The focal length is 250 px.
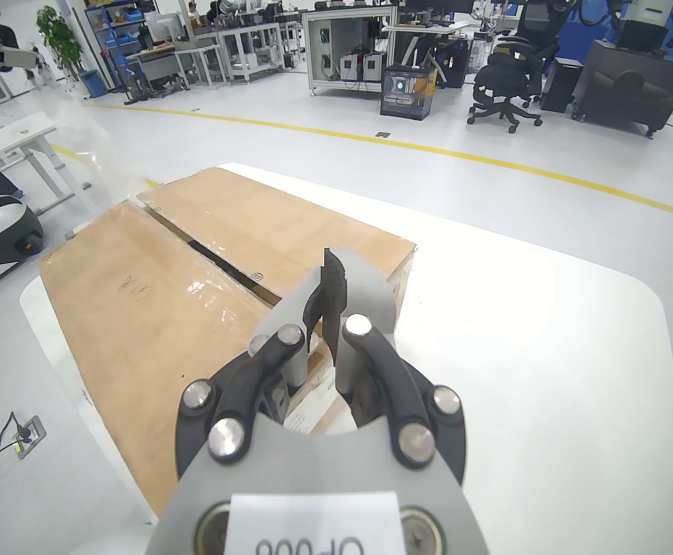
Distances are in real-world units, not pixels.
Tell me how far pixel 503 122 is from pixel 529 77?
396 mm

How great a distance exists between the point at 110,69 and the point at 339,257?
6674 millimetres

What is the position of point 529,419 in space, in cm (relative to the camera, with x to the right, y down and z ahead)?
(22.1, 16.5, 25.8)

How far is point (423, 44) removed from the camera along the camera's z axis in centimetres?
242.6

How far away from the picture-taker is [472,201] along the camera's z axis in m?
1.530

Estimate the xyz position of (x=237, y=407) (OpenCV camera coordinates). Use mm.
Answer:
(-23, 35, 63)

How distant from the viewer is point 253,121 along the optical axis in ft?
9.317

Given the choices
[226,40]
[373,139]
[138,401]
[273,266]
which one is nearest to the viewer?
[138,401]

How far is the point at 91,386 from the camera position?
0.507 ft

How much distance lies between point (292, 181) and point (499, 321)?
1.740 ft

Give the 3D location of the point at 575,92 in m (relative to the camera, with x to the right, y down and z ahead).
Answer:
(2.508, -1.764, 2.247)

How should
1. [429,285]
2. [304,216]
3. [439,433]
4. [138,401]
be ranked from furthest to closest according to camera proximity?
[429,285], [304,216], [138,401], [439,433]

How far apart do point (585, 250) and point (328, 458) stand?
174.9 cm

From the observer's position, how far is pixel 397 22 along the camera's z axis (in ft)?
8.026

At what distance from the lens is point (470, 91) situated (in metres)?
2.975

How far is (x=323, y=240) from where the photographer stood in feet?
0.748

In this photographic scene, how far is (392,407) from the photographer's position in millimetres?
63

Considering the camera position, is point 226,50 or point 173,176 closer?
point 173,176

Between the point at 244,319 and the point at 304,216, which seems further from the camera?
the point at 304,216

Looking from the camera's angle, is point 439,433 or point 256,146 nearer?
point 439,433

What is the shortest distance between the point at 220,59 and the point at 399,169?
4.283m

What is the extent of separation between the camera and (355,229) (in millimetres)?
238

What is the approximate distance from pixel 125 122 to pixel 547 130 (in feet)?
16.447
